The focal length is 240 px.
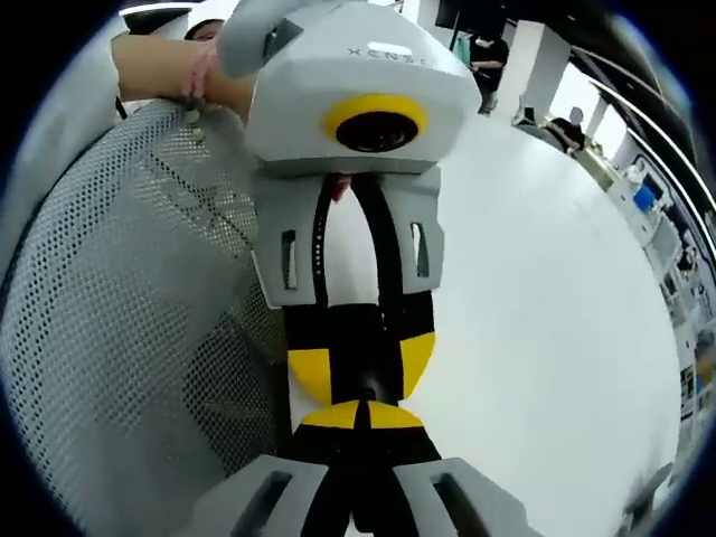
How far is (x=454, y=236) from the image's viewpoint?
0.718ft

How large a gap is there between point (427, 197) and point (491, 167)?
0.336 metres

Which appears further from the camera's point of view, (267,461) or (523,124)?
(523,124)

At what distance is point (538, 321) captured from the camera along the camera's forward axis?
0.177 m

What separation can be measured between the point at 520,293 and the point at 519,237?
0.284 feet

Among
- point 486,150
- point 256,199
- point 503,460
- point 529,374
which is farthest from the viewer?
point 486,150

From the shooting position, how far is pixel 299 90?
0.039 m

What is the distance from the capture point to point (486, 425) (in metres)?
0.130

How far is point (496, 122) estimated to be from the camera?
1.797 ft

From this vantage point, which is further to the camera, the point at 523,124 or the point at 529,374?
the point at 523,124

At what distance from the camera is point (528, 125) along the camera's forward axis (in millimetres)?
1499

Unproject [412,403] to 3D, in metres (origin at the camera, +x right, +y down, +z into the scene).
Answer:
(0.035, 0.078, 0.138)

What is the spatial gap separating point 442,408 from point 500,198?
11.20 inches

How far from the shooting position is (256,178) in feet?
0.290

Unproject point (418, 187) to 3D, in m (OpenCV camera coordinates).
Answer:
(0.028, -0.045, 0.101)

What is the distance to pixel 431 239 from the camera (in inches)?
4.36

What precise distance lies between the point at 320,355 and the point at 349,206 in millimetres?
158
